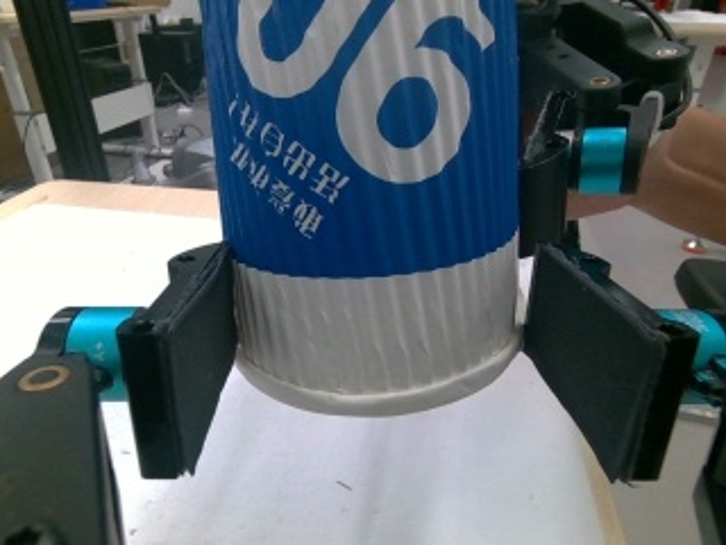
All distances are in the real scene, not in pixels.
What's the as-the-crow-flies distance from point (180,414) to point (5,353)?
Point (5,353) lies at a distance from point (180,414) of about 30.6 cm.
Is point (604,153) or is point (416,284) the farther one from the camera?
Given point (604,153) and point (416,284), the farther one from the lens is point (604,153).
Point (180,414) is how far from the camera?
Relative to the camera, point (180,414) sits at a depth of 7.5 cm.
distance from camera to point (414,42)?
The depth of point (414,42) is 7.3 cm.
Point (157,42) or point (125,214), which one's closer?
Between point (125,214) and point (157,42), the one more in the foreground is point (125,214).
